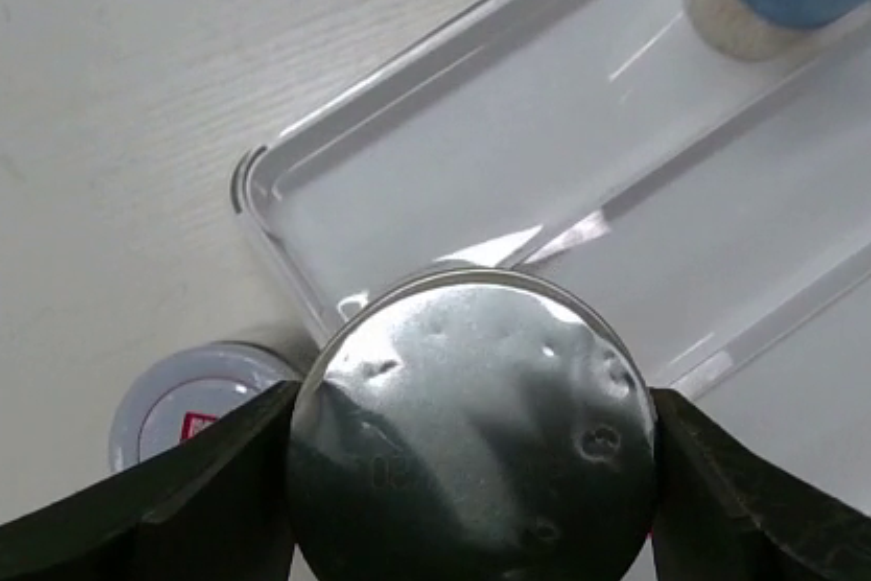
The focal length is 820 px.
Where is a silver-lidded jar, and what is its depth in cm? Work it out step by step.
Position in the image: (471, 452)
Endpoints: (289, 459), (654, 459)
Size in pixels = 654 − 289 = 365 px
Actual size ≈ 5.4 cm
Depth = focal length × actual size ÷ size in pixels = 820 × 5.4 ÷ 365 = 12.1 cm
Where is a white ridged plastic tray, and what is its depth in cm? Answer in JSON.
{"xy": [834, 247], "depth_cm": 34.8}
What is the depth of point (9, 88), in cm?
32.2
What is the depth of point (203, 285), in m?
0.330
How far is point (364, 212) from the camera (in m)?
0.327
